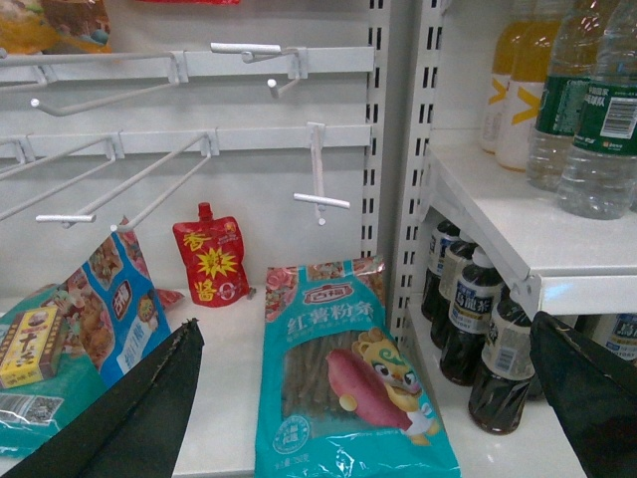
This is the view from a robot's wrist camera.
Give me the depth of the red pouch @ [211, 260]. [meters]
0.616 meters
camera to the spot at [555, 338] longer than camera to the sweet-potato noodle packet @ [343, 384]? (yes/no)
no
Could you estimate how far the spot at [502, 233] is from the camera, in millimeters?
347 millimeters
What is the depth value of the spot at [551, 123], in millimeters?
404 millimeters
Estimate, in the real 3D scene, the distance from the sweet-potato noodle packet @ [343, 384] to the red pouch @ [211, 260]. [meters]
0.293 meters
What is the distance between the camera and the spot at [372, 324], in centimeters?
53.3 centimeters
